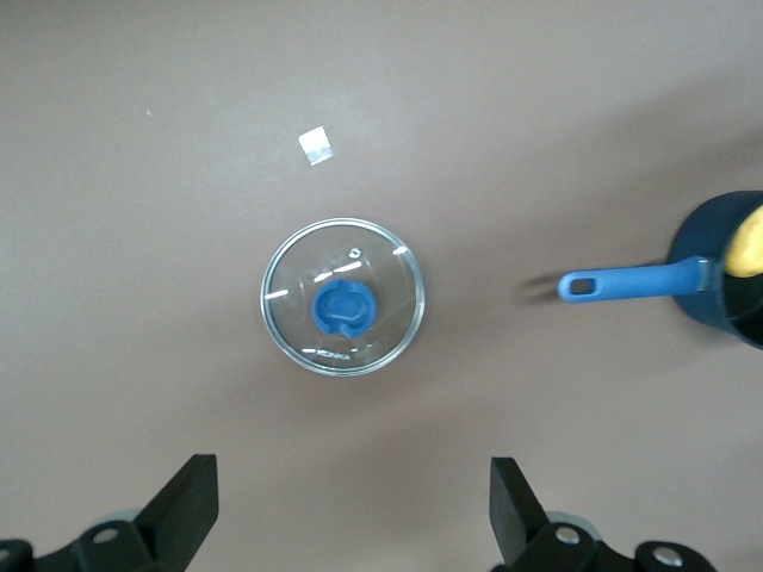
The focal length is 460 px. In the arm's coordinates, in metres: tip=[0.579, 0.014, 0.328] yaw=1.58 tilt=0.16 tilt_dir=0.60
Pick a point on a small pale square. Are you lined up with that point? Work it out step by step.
Small pale square: at (315, 145)
Spot straight below the gripper: (346, 290)
Offset right in the picture ≈ -0.026 m
Offset up in the picture ≈ 0.137 m
Picture right, in the arm's axes = (cos(yaw), sin(yaw)) = (cos(1.58), sin(1.58)) = (-0.009, 1.000)
Picture up, in the arm's axes = (-sin(yaw), cos(yaw)) = (-1.000, -0.009)
Move = offset right × picture right + offset up × picture up = -0.026 × (-0.009, 1.000) + 0.137 × (-1.000, -0.009) = (-0.137, -0.027) m
Goal = tip + move = (0.579, 0.014) + (-0.137, -0.027) = (0.442, -0.013) m
Length of the move = √((-0.137)² + (-0.027)²) = 0.140 m
Lined up (within 0.02 m)? 0.140 ≥ 0.02, so no
